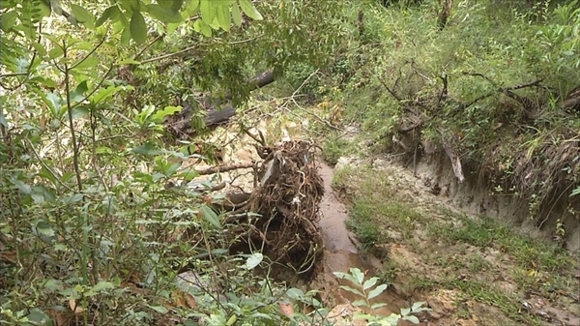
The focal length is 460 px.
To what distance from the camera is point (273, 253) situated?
3.58m

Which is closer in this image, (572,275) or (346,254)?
(572,275)

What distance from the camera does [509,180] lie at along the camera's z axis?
151 inches

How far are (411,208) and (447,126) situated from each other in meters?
0.87

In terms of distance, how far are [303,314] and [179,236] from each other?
0.43 meters

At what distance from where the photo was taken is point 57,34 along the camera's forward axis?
2311 millimetres

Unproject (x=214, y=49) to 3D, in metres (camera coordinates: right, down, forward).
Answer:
(-0.40, -0.59, 2.39)

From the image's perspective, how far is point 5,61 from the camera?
0.99 metres

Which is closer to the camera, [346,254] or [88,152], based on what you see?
[88,152]

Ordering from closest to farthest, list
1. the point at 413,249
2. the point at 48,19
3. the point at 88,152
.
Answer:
the point at 88,152
the point at 48,19
the point at 413,249

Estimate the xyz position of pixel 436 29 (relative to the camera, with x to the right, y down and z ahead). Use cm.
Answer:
(178, -162, 554)

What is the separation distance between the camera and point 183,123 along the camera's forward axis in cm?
352

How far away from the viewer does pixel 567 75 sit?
350 cm

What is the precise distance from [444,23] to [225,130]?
363 cm

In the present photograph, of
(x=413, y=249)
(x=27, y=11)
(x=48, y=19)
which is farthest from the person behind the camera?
(x=413, y=249)

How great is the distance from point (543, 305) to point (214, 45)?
9.21 ft

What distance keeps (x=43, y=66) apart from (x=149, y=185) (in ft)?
1.23

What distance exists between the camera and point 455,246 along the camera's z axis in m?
3.89

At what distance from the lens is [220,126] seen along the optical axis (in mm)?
4316

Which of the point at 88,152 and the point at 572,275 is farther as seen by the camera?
the point at 572,275

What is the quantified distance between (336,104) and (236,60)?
3729 millimetres

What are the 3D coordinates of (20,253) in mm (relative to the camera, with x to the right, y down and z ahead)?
(-590, 199, 1000)

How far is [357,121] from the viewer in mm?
6102
